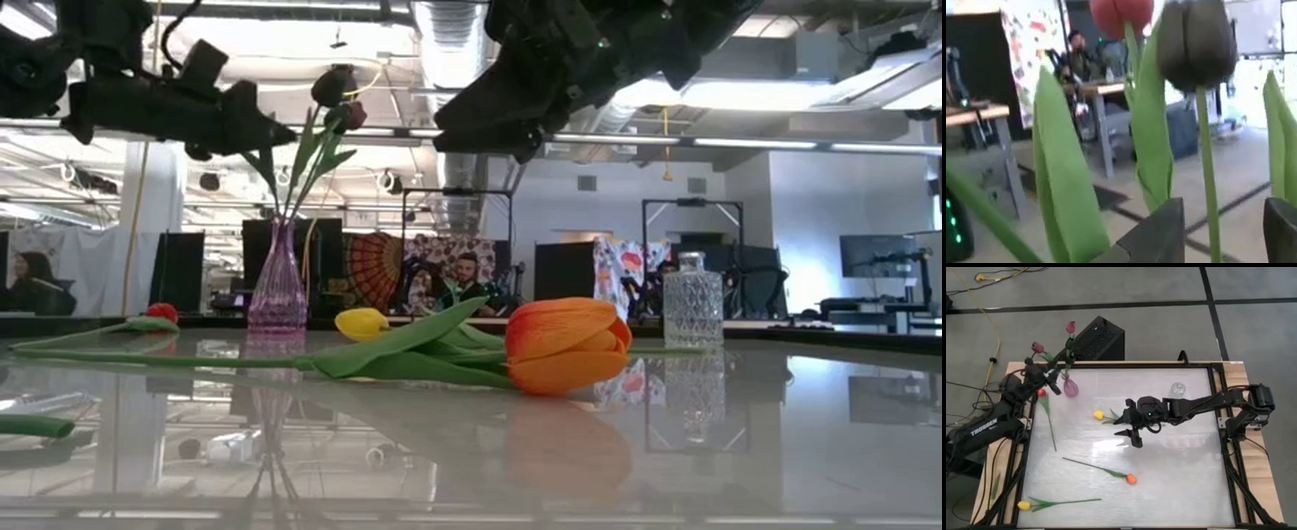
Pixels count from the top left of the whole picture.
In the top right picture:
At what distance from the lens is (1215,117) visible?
14.257ft

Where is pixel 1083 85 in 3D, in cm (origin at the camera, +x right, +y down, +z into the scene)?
(-33.6, -42.0, 351.8)

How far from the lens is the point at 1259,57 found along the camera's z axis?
15.921 ft

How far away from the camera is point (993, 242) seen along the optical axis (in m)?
2.56

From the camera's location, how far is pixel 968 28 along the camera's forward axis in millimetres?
3832

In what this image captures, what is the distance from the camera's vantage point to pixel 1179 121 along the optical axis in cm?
360.0

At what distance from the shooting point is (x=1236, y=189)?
2733mm

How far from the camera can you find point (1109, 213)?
8.779 feet

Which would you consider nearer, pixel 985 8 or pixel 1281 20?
pixel 985 8

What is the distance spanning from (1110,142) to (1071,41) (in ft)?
3.47

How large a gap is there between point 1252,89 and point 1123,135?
220.0cm

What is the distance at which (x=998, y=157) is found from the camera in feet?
8.99

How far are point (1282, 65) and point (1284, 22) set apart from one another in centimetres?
55.3

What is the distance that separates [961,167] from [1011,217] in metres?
0.57

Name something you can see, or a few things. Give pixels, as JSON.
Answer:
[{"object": "tulip stem", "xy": [1209, 205]}]

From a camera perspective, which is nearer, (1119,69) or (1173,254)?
(1173,254)

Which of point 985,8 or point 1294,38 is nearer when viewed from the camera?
point 985,8

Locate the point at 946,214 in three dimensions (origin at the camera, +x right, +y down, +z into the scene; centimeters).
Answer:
(-105.0, 51.6, 240.3)
